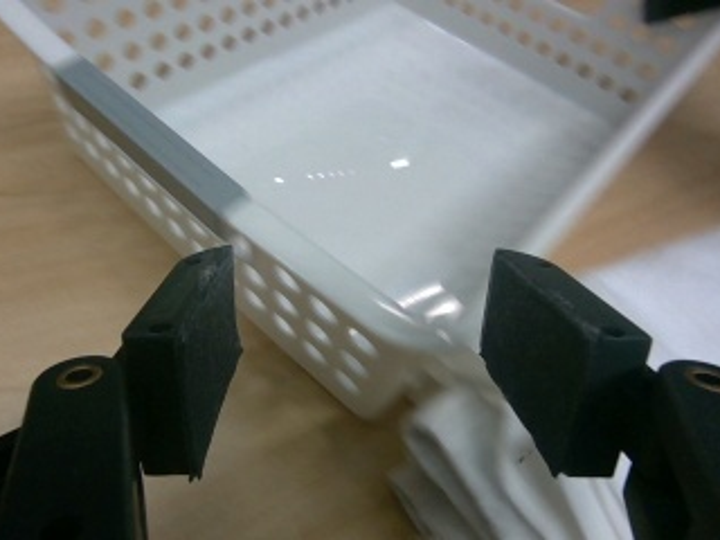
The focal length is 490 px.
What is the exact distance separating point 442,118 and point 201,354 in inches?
10.05

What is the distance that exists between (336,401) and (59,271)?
12.6 centimetres

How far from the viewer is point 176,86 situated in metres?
0.261

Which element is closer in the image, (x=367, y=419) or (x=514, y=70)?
(x=367, y=419)

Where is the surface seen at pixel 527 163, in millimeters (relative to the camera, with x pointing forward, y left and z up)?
(286, -94, 61)

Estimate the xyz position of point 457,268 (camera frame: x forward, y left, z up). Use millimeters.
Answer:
(234, -45, 1)

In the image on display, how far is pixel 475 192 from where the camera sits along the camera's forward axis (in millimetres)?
265

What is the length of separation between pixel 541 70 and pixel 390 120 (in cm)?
11.8

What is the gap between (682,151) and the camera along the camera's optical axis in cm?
32.4

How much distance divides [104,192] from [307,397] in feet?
0.447

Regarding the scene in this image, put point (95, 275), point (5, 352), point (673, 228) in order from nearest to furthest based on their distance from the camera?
1. point (5, 352)
2. point (95, 275)
3. point (673, 228)

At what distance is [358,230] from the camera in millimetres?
236

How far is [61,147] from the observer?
0.231 m

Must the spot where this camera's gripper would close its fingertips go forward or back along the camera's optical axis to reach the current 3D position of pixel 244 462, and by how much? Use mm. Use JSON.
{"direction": "forward", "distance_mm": 50}

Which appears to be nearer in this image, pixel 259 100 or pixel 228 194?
pixel 228 194

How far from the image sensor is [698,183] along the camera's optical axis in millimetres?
307

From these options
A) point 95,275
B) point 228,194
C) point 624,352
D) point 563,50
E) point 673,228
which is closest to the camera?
point 624,352

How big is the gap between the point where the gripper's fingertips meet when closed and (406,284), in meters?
0.111

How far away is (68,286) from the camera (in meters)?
0.189

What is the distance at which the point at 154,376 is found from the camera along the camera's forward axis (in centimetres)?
6.9

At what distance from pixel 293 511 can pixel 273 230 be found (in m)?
0.094

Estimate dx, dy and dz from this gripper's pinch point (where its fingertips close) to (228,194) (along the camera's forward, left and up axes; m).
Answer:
(0.026, 0.038, 0.030)

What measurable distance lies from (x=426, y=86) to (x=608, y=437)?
0.277 meters

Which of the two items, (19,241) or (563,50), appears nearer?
(19,241)

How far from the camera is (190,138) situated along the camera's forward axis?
0.251 metres

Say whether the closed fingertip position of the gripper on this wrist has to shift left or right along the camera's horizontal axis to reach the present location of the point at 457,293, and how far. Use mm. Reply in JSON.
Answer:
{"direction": "right", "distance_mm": 44}

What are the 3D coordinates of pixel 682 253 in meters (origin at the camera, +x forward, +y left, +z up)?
(0.262, -0.164, 0.009)
